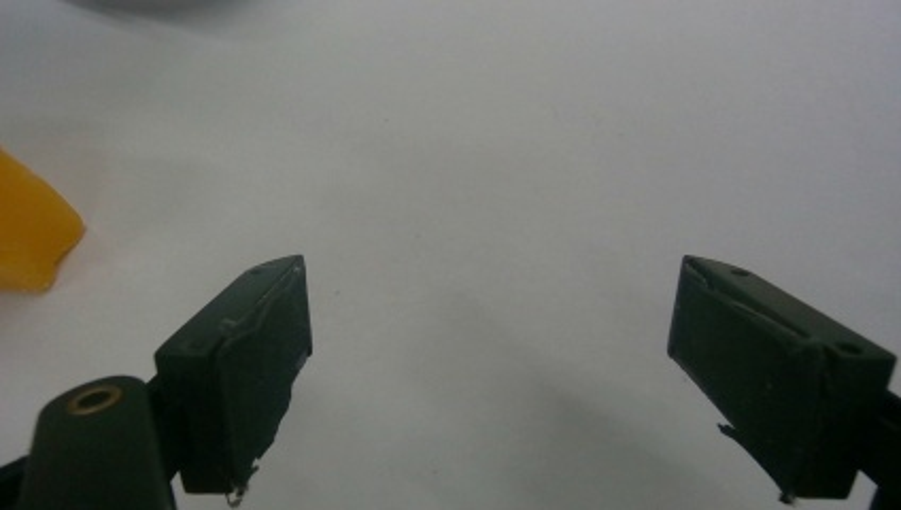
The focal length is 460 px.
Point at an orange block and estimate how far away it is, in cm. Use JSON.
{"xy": [30, 239], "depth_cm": 13.5}
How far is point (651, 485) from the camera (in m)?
0.116
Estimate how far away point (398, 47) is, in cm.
20.6
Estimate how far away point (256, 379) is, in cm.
7.2
